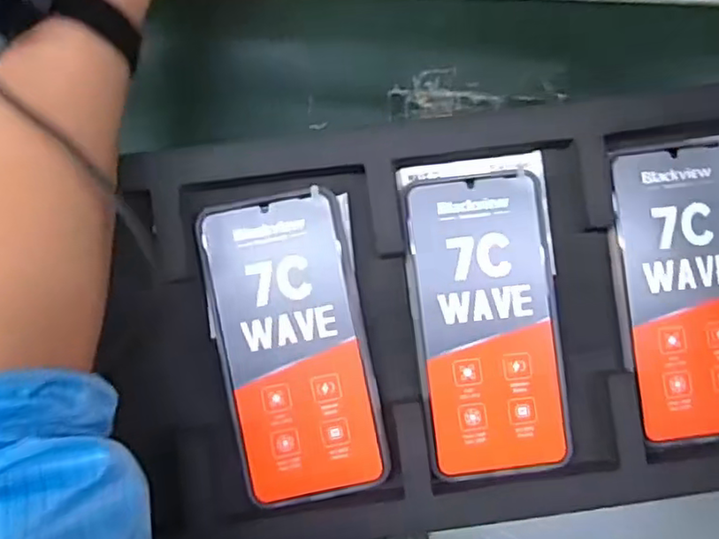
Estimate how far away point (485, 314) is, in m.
0.34
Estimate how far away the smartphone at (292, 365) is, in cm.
33.6
